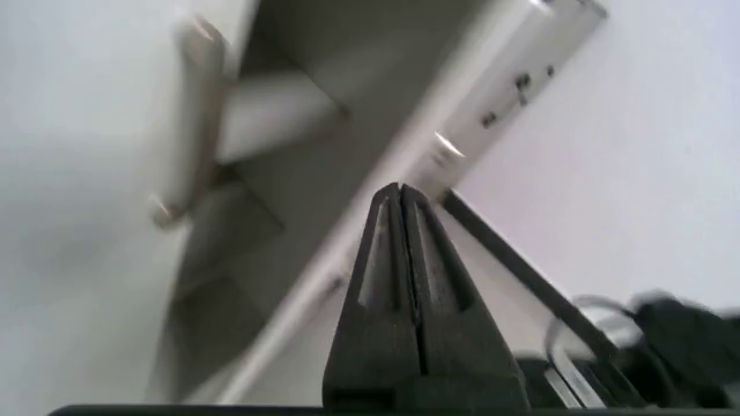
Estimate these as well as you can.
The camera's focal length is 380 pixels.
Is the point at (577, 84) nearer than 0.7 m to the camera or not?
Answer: No
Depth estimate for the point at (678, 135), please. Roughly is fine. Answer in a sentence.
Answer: The point at (678, 135) sits 1.3 m from the camera.
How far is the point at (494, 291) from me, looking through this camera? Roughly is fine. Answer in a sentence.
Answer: The point at (494, 291) appears at a camera distance of 1.7 m.
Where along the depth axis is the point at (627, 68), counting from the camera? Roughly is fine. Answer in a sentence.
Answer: The scene depth at the point at (627, 68) is 1.3 m.
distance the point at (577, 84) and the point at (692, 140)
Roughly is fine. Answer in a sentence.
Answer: The vector from the point at (577, 84) to the point at (692, 140) has a length of 0.4 m.
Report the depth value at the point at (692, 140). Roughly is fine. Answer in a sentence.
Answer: Looking through the camera, the point at (692, 140) is about 1.2 m away.
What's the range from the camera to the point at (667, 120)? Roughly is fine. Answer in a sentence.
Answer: From the lens, the point at (667, 120) is about 1.3 m away.
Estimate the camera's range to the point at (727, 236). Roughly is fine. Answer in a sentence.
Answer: In camera coordinates, the point at (727, 236) has a depth of 1.2 m.
